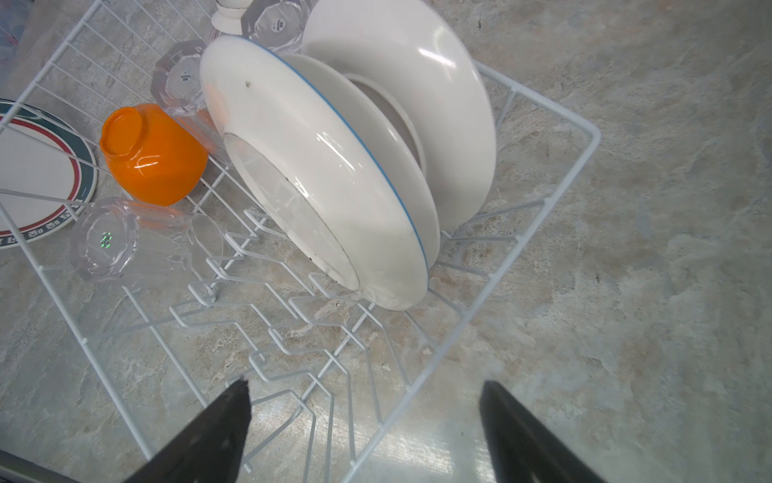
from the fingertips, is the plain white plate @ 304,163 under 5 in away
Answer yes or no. Yes
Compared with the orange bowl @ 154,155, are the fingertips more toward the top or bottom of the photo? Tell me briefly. The fingertips are closer to the bottom edge than the orange bowl @ 154,155.
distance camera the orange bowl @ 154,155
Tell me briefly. That's 11.2 in.
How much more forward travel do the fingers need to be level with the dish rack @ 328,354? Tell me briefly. Estimated 5.5 in.
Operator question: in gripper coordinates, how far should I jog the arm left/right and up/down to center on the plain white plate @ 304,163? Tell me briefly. Move 1.0 in to the left and 2.5 in up.
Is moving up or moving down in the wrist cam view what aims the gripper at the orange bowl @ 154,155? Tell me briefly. In the picture, up.
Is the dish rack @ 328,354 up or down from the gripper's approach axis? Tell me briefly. The gripper should go down.
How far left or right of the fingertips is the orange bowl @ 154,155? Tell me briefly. 8.6 in to the left, roughly.
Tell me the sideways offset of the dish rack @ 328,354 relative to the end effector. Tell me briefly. Around 1.4 in to the left.
